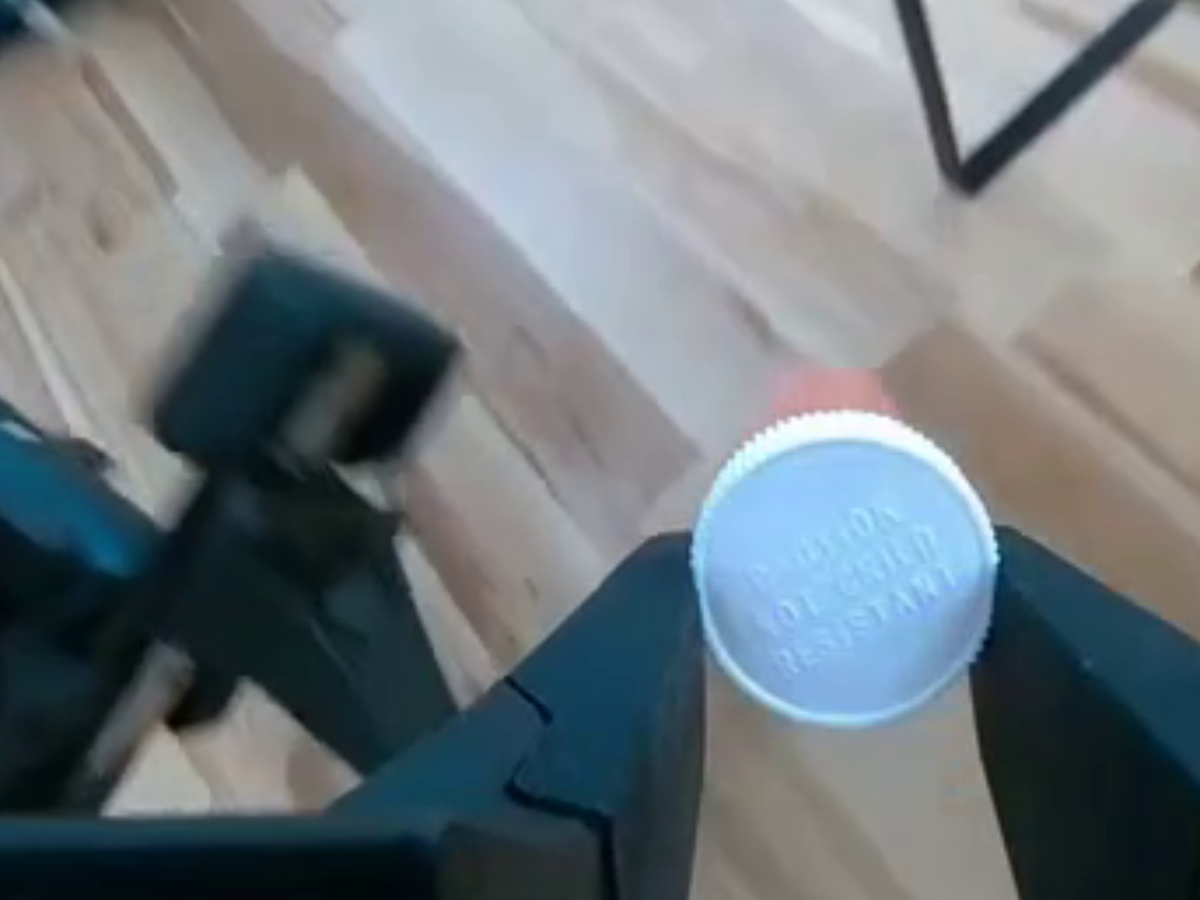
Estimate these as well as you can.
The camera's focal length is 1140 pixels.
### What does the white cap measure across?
Around 25 mm across.

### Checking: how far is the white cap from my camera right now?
Approximately 92 mm.

